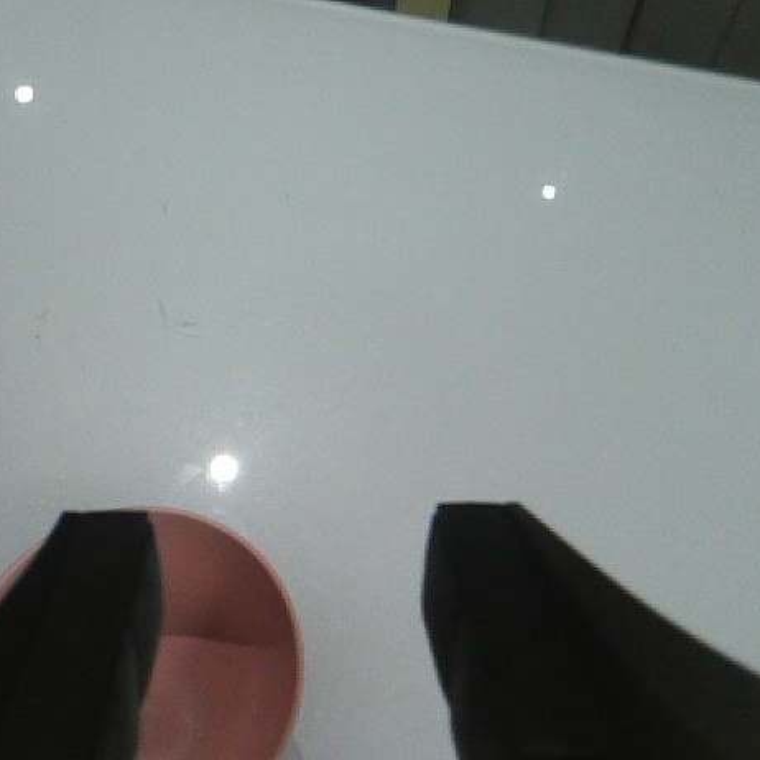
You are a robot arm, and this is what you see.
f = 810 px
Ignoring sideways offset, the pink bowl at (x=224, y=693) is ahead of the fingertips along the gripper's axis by 176 millimetres.
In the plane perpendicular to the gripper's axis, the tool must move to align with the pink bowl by 25 millimetres left and 190 millimetres down.
